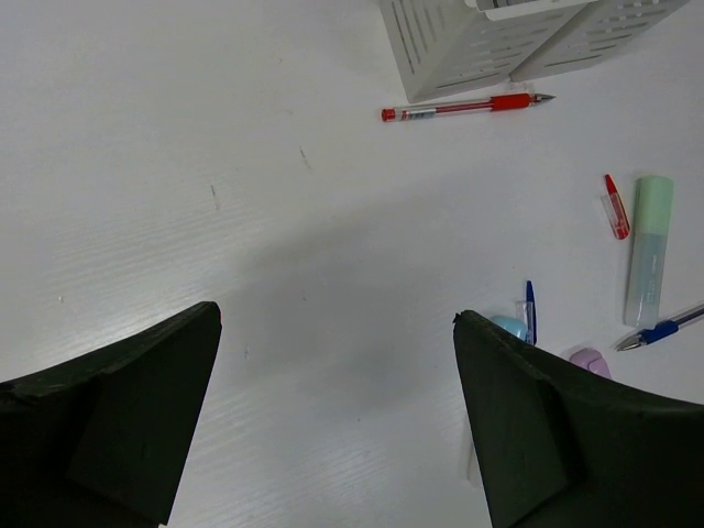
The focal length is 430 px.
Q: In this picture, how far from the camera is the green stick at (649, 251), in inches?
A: Around 12.8 inches.
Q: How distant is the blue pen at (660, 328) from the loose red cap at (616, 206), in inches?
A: 4.0 inches or so.
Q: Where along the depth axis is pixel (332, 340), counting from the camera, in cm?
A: I'd say 28.9 centimeters.
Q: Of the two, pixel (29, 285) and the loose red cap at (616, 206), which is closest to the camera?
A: Should be pixel (29, 285).
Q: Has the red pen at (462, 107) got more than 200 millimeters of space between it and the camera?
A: Yes.
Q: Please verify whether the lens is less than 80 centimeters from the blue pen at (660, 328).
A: Yes.
